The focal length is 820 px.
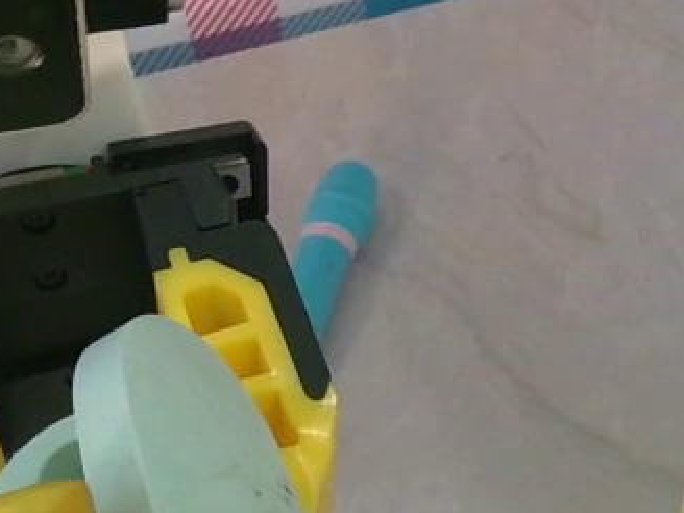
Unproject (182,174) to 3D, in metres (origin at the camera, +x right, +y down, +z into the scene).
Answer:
(-0.033, -0.017, 0.171)

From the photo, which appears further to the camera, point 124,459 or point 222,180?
point 222,180

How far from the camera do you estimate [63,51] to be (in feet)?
0.43

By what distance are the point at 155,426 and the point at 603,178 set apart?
540mm

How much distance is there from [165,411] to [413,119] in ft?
1.86

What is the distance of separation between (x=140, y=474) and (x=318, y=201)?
448 mm

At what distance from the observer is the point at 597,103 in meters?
0.65

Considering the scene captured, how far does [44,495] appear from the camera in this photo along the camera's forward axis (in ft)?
0.29

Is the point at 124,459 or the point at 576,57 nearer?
the point at 124,459

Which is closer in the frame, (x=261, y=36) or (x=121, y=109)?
(x=121, y=109)

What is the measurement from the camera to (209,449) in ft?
0.35

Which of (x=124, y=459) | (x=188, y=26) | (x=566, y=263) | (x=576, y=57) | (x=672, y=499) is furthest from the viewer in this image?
(x=188, y=26)

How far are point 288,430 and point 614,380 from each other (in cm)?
37.6

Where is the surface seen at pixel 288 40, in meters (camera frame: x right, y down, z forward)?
(-0.048, -0.195, 0.734)

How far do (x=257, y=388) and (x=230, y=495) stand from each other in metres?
0.04

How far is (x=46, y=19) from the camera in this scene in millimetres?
124

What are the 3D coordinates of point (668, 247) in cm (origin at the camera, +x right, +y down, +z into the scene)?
(21.9, -0.6, 54.1)

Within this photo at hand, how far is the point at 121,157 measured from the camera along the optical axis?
0.18 m

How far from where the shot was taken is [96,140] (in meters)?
0.18

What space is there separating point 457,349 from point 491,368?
0.94 inches

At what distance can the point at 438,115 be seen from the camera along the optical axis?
0.65m

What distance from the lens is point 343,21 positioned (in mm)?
812

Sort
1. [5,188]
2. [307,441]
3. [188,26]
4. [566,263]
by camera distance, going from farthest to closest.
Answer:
[188,26] → [566,263] → [5,188] → [307,441]
